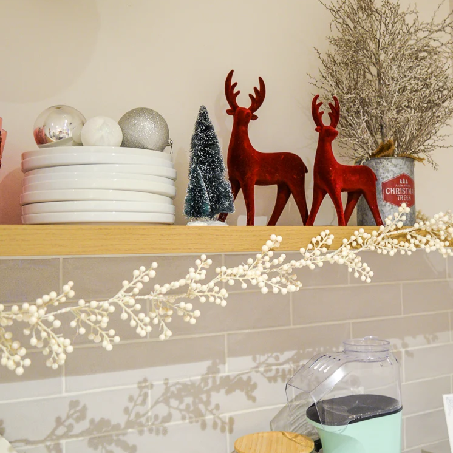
the mint green popcorn maker z-depth: 4.1 ft
the red velvet reindeer figurine seen at column 260, row 161 distance from viewpoint: 4.1 ft
excess range of the surface at column 429, row 357 relative to the surface at column 45, row 401: 1.3 ft
the dried branch arrangement seen at column 388, row 70 depth: 4.5 ft
the clear popcorn maker lid seen at column 345, row 386 camera depth: 4.5 ft
